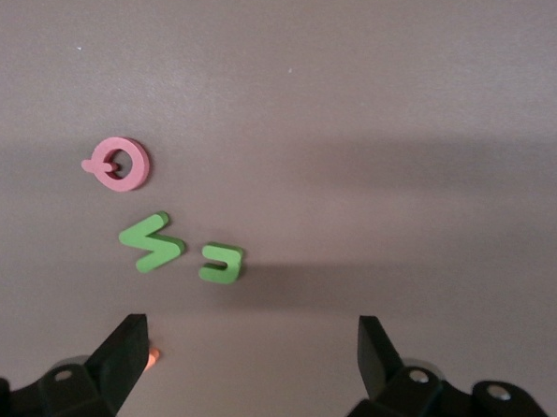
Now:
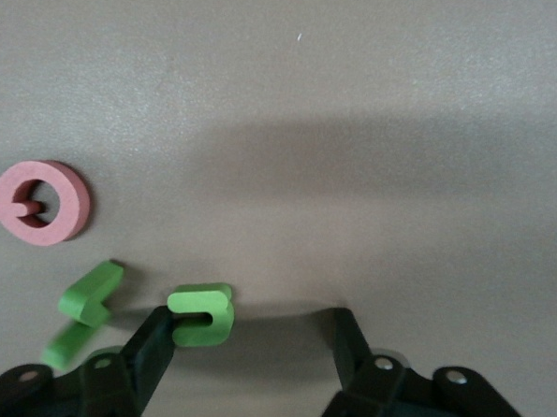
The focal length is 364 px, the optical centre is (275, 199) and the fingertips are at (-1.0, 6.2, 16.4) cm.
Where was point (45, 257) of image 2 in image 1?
[118, 199]
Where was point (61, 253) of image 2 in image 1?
[128, 198]
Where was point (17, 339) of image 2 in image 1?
[95, 254]
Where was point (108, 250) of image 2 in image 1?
[158, 198]
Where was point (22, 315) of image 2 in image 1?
[100, 237]
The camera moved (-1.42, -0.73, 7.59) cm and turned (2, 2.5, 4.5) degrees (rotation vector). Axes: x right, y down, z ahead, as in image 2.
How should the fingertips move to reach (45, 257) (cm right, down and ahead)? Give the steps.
Same point in image 1: (118, 199)
Lens distortion: small
With the camera's turn undone = (118, 199) rotated by (-2, -2.5, -4.5) degrees = (100, 225)
Disparity in x = 100 − 45 = 55 px
Pixels from centre = 100 − 275 = -175 px
Depth = (focal length × move right − pixels from centre × move ahead) ÷ disparity = (364 × (-1.42) − (-175) × 7.59) ÷ 55 = (-516.88 − (-1328.25)) ÷ 55 = 811.37 ÷ 55 = 14.8 cm
Right of the camera ≈ -9.5 cm
Down from the camera ≈ 2.4 cm
Offset = (right, down, depth) − fingertips = (-9.5, 2.4, 14.8) − (-1.0, 6.2, 16.4) = (-8.5, -3.8, -1.6) cm
Between the fingers? no
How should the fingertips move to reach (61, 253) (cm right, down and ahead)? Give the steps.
Same point in image 1: (128, 198)
Lens distortion: small
With the camera's turn undone = (128, 198) rotated by (-2, -2.5, -4.5) degrees = (110, 223)
Disparity in x = 110 − 61 = 49 px
Pixels from centre = 110 − 275 = -165 px
Depth = (focal length × move right − pixels from centre × move ahead) ÷ disparity = (364 × (-1.42) − (-165) × 7.59) ÷ 49 = (-516.88 − (-1252.35)) ÷ 49 = 735.47 ÷ 49 = 15.0 cm
Right of the camera = (x − centre x) × depth ÷ focal length = (61 − 275) × 15.0 ÷ 364 = -8.8 cm
Down from the camera = (y − centre y) × depth ÷ focal length = (253 − 199) × 15.0 ÷ 364 = 2.2 cm
Offset = (right, down, depth) − fingertips = (-8.8, 2.2, 15.0) − (-1.0, 6.2, 16.4) = (-7.8, -4.0, -1.4) cm
Between the fingers? no
